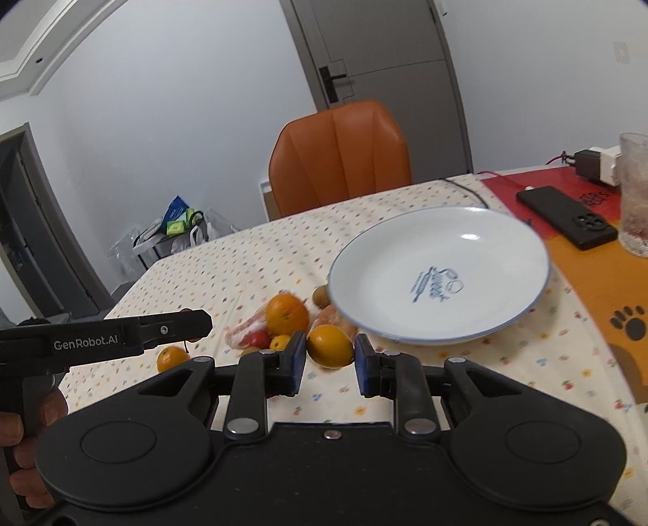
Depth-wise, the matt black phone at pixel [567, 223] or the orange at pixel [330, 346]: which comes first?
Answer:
The orange
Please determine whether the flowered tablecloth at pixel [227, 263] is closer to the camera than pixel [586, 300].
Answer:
No
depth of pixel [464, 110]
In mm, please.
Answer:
1575 millimetres
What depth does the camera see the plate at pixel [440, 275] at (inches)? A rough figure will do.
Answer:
12 inches
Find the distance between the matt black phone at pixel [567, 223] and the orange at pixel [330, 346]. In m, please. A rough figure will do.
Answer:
0.34 metres
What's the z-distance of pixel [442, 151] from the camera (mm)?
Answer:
1770 millimetres
